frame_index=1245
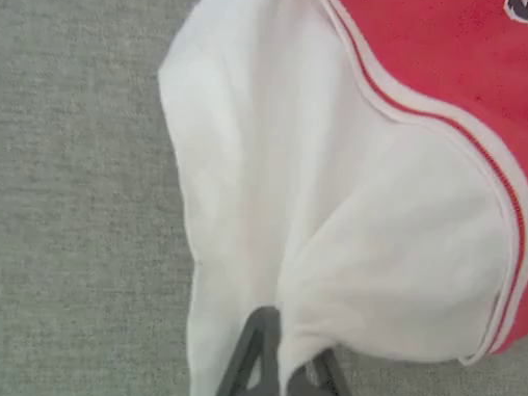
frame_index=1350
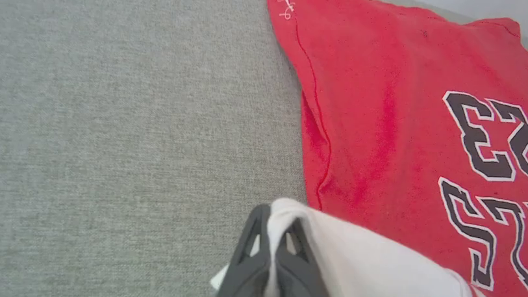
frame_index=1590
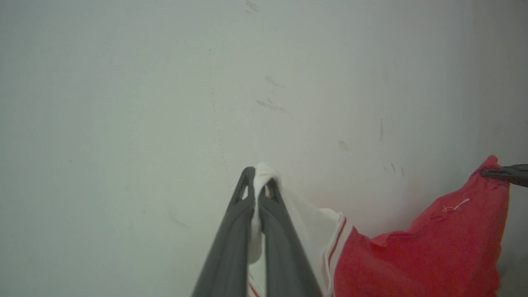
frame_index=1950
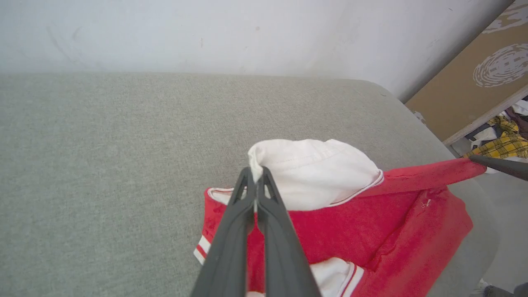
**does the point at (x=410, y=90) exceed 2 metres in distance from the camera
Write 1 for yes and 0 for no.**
0

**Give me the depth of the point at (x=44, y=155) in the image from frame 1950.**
0.197 metres

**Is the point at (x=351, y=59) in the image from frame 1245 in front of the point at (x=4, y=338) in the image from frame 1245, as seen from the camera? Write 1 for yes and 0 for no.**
0

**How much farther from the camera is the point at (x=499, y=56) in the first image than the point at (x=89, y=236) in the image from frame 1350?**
0.051 metres

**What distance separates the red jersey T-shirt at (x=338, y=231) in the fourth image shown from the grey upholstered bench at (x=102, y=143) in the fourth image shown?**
0.287 metres

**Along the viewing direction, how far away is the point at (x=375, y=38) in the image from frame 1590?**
0.246 metres

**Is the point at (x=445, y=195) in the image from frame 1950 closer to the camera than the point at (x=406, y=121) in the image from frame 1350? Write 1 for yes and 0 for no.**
0

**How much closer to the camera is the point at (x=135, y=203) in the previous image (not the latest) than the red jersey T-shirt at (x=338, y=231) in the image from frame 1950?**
0.045 metres

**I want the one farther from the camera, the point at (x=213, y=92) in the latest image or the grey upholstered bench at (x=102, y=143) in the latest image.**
the point at (x=213, y=92) in the latest image

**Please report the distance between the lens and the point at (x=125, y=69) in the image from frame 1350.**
0.190 metres

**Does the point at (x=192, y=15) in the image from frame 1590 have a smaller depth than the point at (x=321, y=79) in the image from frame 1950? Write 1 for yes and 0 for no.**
1

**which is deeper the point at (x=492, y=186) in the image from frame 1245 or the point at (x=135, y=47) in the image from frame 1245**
the point at (x=135, y=47) in the image from frame 1245

